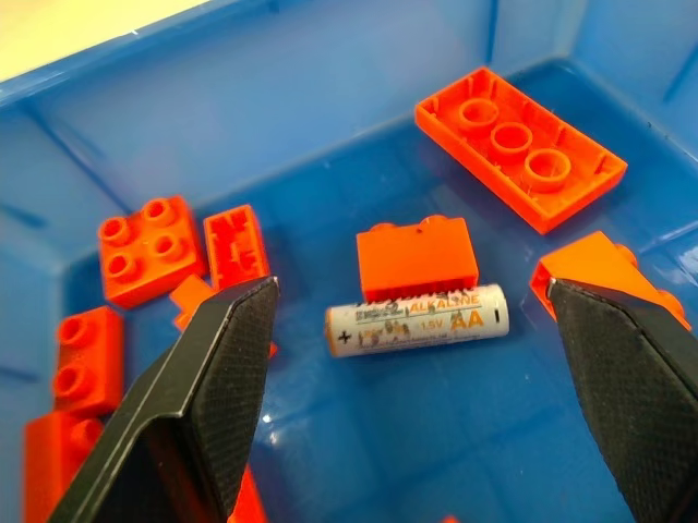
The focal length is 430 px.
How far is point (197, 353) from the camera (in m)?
0.066
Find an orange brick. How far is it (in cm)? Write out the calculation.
Pixel: (418, 256)
Opposite edges: (359, 265), (472, 248)
Size in the image = sqrt((472 - 359)^2 + (265 - 248)^2) = 114 px
Physical size ≈ 3.5 cm
Depth = focal length * physical size / size in the image = 430 * 3.5 / 114 = 13.2 cm
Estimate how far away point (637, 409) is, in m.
0.069
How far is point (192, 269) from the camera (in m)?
0.154
